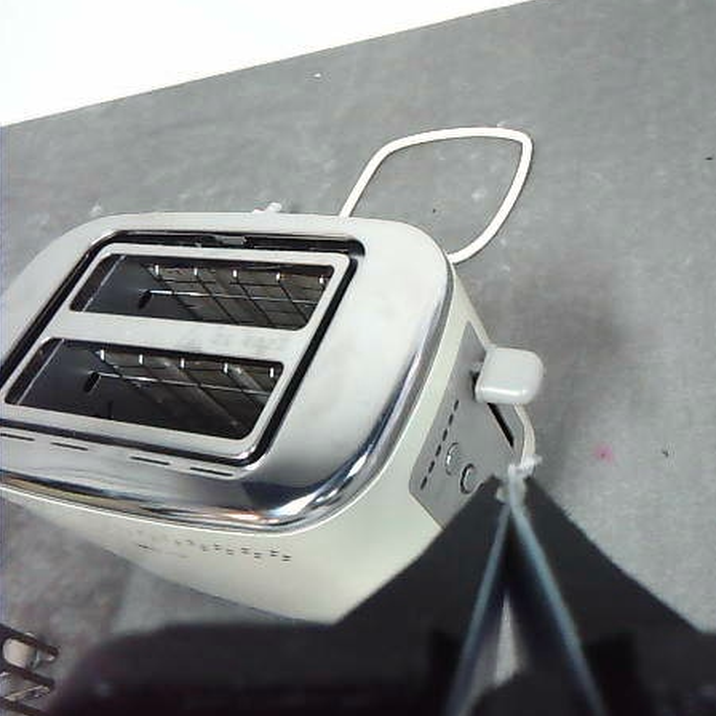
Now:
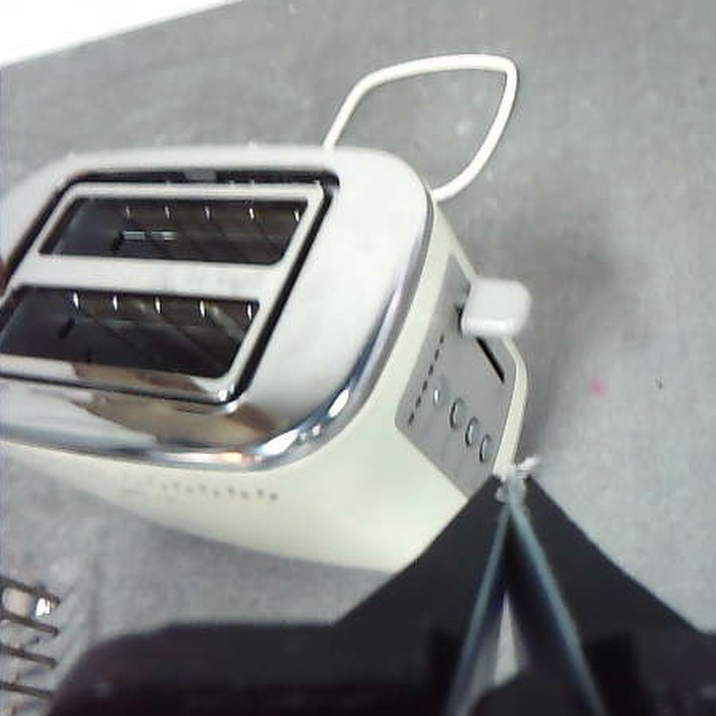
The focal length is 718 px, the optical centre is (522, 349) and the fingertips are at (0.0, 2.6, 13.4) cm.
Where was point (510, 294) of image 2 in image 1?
[523, 362]
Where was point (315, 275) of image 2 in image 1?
[338, 340]
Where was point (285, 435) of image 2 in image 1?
[302, 498]
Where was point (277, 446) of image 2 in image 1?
[293, 509]
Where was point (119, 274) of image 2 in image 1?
[146, 331]
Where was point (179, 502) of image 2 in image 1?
[191, 560]
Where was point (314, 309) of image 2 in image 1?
[336, 373]
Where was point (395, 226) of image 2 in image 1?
[417, 294]
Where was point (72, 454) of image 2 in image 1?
[85, 507]
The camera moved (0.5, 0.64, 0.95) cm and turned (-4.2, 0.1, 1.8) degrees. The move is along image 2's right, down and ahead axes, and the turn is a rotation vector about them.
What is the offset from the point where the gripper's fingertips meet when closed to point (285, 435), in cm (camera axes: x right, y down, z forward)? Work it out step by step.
In image 1: (302, 498)
Lens distortion: small
With the camera's turn undone = (302, 498) rotated by (4.2, -0.1, -1.8) degrees = (307, 451)
Disparity in x = 307 - 285 = 22 px
Pixels from centre = 307 - 522 = -215 px
Depth = (focal length · move right - pixels from centre · move ahead) / disparity = (718 · 0.5 - (-215) · 0.95) / 22 = (359 - (-204.25)) / 22 = 563.25 / 22 = 25.6 cm
Right of the camera = (x - centre x) · depth / focal length = (285 - 522) · 25.6 / 718 = -8.5 cm
Down from the camera = (y - centre y) · depth / focal length = (435 - 349) · 25.6 / 718 = 3.1 cm
From the fingertips = (right, down, depth) - fingertips = (-8.5, 3.1, 25.6) - (0.0, 2.6, 13.4) = (-8.5, 0.5, 12.2) cm
If I closed now, would that point be between the fingertips? no
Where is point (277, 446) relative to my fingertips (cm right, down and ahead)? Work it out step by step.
In image 1: (293, 509)
Lens distortion: small
With the camera's turn undone = (293, 509) rotated by (4.2, -0.1, -1.8) degrees = (299, 462)
Disparity in x = 299 - 277 = 22 px
Pixels from centre = 299 - 522 = -223 px
Depth = (focal length · move right - pixels from centre · move ahead) / disparity = (718 · 0.5 - (-223) · 0.95) / 22 = (359 - (-211.85)) / 22 = 570.85 / 22 = 25.9 cm
Right of the camera = (x - centre x) · depth / focal length = (277 - 522) · 25.9 / 718 = -8.8 cm
Down from the camera = (y - centre y) · depth / focal length = (446 - 349) · 25.9 / 718 = 3.5 cm
From the fingertips = (right, down, depth) - fingertips = (-8.8, 3.5, 25.9) - (0.0, 2.6, 13.4) = (-8.8, 0.9, 12.5) cm
If I closed now, would that point be between the fingertips? no
